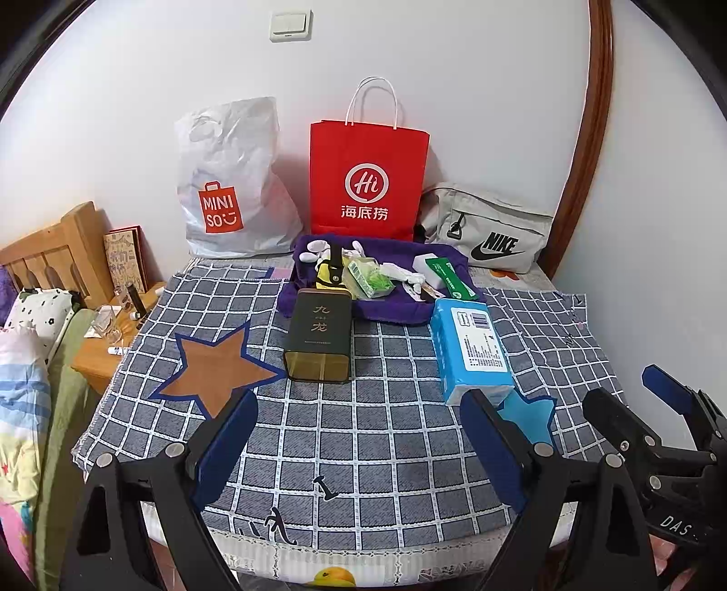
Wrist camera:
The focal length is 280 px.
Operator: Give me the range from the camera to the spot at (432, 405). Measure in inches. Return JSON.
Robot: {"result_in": 13.6}
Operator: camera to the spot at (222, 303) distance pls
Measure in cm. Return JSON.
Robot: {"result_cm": 44.7}
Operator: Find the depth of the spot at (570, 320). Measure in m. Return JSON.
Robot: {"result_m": 0.509}
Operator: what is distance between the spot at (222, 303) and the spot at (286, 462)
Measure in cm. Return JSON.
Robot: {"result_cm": 29.8}
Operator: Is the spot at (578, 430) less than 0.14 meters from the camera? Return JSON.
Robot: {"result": false}
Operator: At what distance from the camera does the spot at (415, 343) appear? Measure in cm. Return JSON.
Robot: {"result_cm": 42.4}
